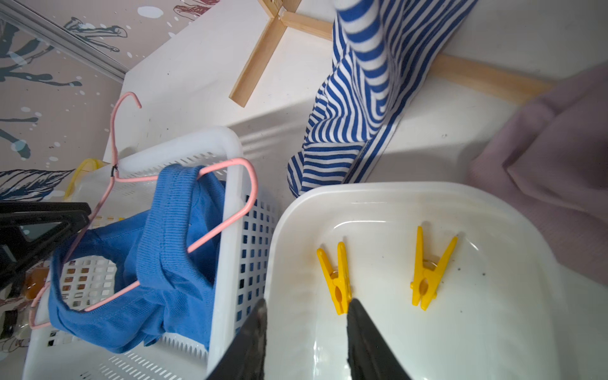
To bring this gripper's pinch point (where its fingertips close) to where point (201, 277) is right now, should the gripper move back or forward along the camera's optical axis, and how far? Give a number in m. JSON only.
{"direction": "forward", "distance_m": 0.074}

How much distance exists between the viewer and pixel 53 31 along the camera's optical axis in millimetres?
566

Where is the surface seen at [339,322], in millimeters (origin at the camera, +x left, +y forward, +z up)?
(-32, 191, -113)

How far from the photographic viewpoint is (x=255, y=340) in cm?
7.7

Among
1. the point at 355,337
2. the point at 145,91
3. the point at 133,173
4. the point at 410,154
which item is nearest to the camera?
the point at 355,337

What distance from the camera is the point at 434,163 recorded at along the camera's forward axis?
0.610ft

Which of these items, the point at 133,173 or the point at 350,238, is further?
the point at 133,173

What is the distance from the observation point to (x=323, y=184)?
208mm

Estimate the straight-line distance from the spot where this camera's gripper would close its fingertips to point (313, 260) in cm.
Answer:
11.4

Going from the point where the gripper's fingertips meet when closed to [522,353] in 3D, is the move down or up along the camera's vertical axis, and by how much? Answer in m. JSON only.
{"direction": "down", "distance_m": 0.035}

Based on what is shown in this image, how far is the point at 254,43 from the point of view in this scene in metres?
0.361

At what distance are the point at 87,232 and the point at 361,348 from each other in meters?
0.355

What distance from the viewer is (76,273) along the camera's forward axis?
0.303 meters

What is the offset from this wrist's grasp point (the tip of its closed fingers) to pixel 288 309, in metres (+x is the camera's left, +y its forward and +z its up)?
(0.015, 0.082, -0.044)

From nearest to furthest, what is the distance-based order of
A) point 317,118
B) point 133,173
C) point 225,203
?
point 225,203, point 317,118, point 133,173

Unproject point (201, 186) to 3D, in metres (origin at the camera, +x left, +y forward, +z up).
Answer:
(0.089, 0.183, 0.001)

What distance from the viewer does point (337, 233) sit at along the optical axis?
8.24 inches

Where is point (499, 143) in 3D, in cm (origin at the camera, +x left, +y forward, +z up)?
(-13.5, 14.8, 2.8)

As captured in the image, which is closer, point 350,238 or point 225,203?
point 225,203

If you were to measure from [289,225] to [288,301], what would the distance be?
6.1 centimetres

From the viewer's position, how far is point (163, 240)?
0.160m

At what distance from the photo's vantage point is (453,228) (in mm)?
160

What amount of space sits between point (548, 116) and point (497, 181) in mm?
46

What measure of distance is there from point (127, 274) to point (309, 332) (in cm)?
24.5

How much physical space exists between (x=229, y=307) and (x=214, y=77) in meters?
0.396

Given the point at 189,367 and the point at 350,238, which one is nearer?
the point at 350,238

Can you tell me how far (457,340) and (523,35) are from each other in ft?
0.757
